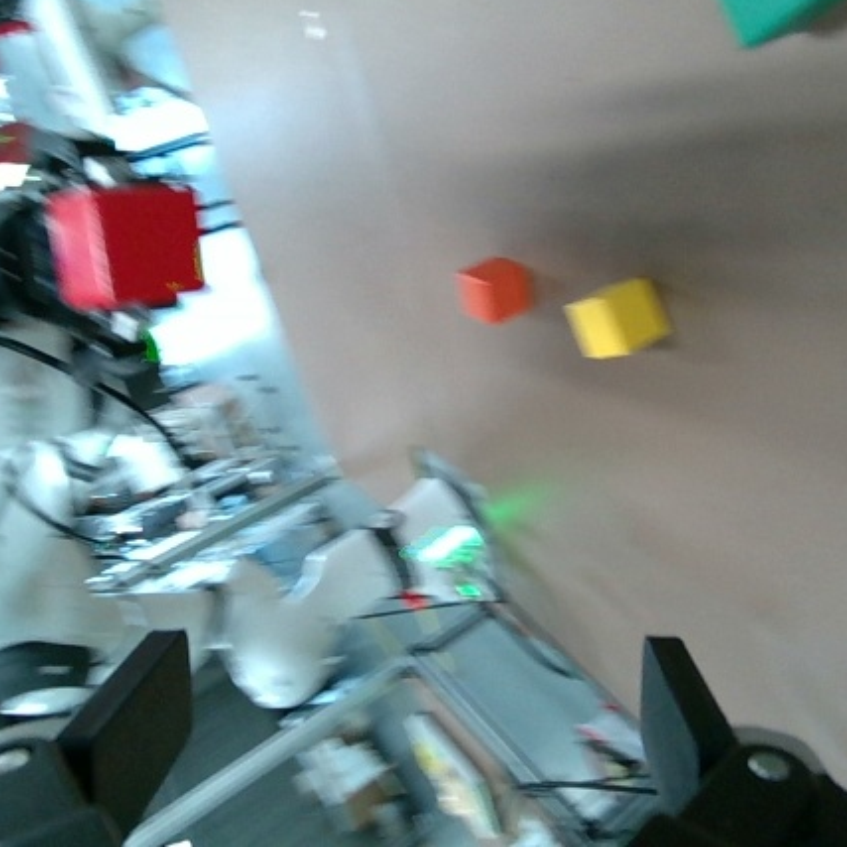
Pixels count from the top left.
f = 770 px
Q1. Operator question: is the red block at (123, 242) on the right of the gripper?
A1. no

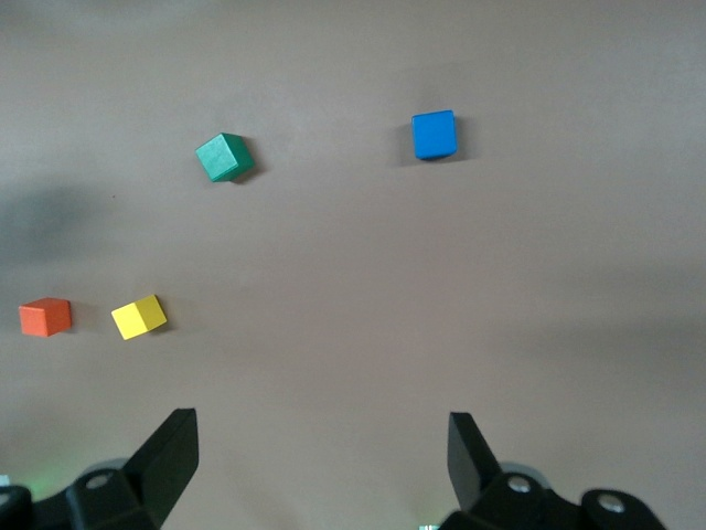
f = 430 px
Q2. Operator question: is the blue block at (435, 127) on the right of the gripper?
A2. yes

